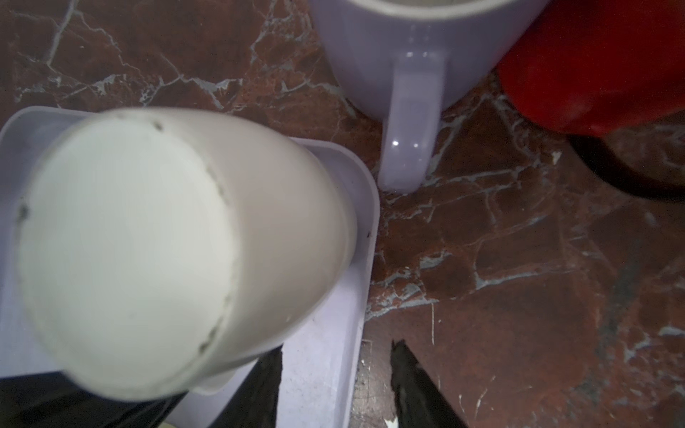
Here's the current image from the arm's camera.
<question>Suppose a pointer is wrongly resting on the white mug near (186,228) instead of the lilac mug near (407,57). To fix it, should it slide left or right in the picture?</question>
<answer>right</answer>
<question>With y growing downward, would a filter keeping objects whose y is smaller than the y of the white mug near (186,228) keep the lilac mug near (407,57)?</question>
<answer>yes</answer>
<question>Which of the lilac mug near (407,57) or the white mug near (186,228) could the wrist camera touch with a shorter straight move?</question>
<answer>the white mug</answer>
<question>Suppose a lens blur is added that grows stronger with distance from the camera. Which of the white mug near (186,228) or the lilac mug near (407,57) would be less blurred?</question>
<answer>the white mug</answer>
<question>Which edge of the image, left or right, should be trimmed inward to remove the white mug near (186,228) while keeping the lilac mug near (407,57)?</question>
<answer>left</answer>
